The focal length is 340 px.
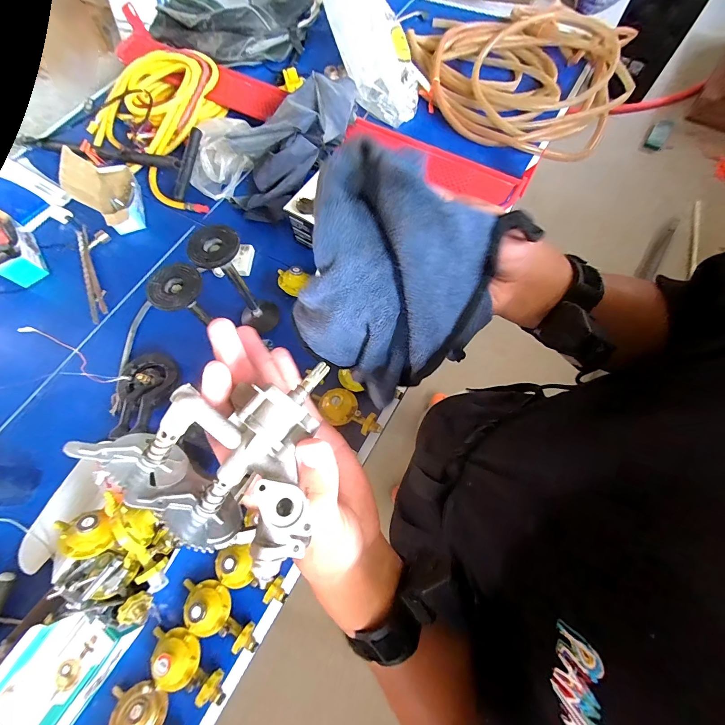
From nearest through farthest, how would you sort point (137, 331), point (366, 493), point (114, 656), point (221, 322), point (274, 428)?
point (274, 428) < point (221, 322) < point (366, 493) < point (114, 656) < point (137, 331)

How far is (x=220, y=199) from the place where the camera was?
100.7cm

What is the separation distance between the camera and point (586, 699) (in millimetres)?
167

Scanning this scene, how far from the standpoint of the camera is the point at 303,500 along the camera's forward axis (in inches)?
6.37

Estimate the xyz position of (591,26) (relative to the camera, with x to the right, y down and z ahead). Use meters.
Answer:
(0.828, -1.217, 1.233)

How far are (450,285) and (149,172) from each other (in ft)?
4.13

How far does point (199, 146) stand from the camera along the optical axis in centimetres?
104.4

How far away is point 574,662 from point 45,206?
157.8 centimetres

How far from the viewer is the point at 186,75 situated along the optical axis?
1.17m

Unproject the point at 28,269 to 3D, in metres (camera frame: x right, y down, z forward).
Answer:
(-0.923, -0.258, 0.942)

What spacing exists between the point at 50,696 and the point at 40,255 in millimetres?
1070

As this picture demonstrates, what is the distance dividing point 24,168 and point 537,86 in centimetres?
175.3

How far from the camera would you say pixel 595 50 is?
1.19 metres

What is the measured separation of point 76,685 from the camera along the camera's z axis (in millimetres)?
549

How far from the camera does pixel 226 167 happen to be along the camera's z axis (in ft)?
3.37

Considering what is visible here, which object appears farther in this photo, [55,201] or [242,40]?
[242,40]

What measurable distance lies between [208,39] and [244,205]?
2.914 ft

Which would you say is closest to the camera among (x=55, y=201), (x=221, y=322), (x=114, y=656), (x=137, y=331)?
(x=221, y=322)

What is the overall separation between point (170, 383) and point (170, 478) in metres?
0.69

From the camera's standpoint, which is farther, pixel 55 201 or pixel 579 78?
pixel 579 78

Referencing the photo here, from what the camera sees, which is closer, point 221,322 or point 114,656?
point 221,322

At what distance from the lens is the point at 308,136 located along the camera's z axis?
0.97m

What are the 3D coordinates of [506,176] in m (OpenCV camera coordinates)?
(0.406, -0.525, 0.960)
